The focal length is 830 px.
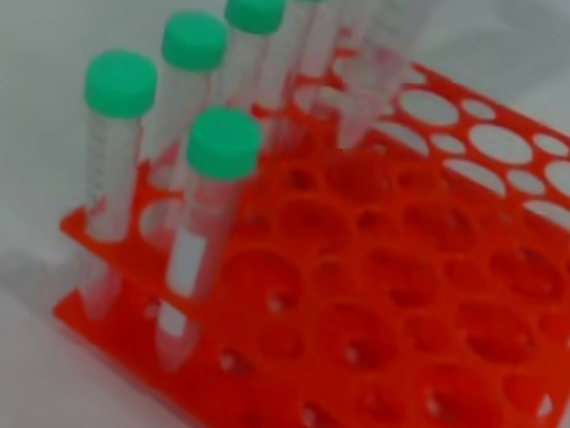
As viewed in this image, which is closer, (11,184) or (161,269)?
(161,269)

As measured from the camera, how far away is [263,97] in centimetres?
34.2

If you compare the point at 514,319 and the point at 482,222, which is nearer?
the point at 514,319

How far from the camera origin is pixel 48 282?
1.049 ft

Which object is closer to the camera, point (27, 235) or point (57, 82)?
point (27, 235)

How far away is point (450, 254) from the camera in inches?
12.03

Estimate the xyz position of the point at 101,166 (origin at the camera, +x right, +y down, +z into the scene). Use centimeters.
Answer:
(-5.6, -1.4, 25.2)

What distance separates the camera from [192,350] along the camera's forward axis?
0.29m

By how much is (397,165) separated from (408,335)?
9.2cm

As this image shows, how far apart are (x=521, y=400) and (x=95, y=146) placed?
15.7 centimetres

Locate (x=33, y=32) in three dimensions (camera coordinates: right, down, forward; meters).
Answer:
(-0.136, -0.098, 0.439)

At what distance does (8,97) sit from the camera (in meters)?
0.40

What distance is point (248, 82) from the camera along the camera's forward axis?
31.1 centimetres

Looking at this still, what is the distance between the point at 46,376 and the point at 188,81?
0.12 metres

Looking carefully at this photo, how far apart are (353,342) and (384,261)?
0.04 metres

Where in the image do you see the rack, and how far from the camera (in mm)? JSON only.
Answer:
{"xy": [561, 316], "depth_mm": 297}

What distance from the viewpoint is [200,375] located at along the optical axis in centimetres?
29.5

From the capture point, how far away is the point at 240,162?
8.82 inches
